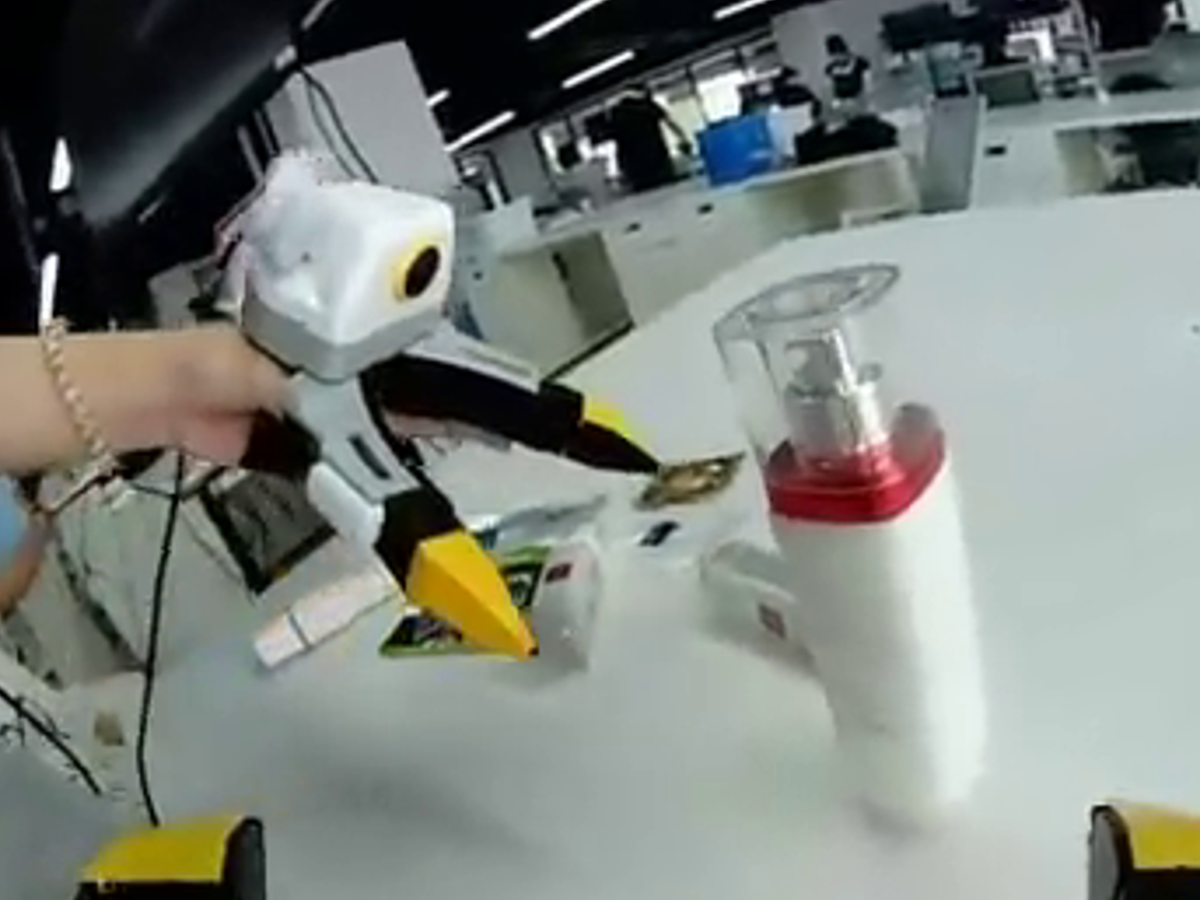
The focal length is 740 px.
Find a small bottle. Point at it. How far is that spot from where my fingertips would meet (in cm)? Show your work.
Where the fingertips would meet: at (736, 796), depth ≈ 12.8 cm
Small bottle: at (851, 457), depth ≈ 16.0 cm
Ahead = object depth − fingertip depth = 16.0 − 12.8 = 3.2 cm
Right of the fingertips ≈ 2.8 cm
Down from the fingertips ≈ -6.4 cm
Distance = √(ahead² + right² + down²) = √(3.2² + 2.8² + (-6.4)²) = 7.7 cm
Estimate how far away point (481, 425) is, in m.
0.321
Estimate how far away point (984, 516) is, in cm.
34.4
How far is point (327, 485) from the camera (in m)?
0.238
